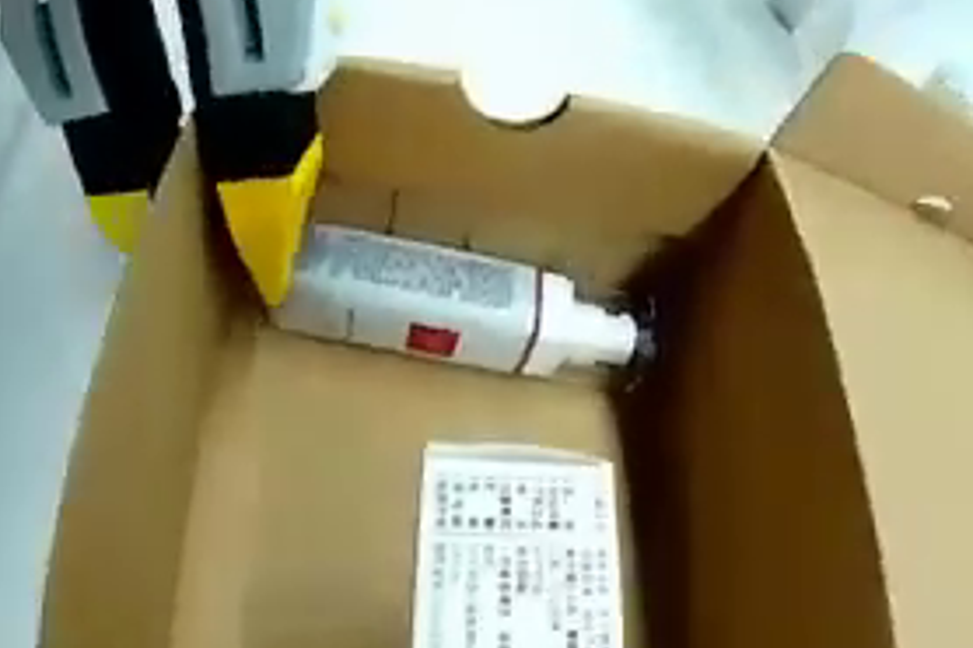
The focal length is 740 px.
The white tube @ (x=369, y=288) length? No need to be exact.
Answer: Approx. 100 mm
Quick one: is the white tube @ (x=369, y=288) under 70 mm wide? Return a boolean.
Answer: True
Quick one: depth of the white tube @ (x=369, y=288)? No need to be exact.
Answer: Approx. 198 mm
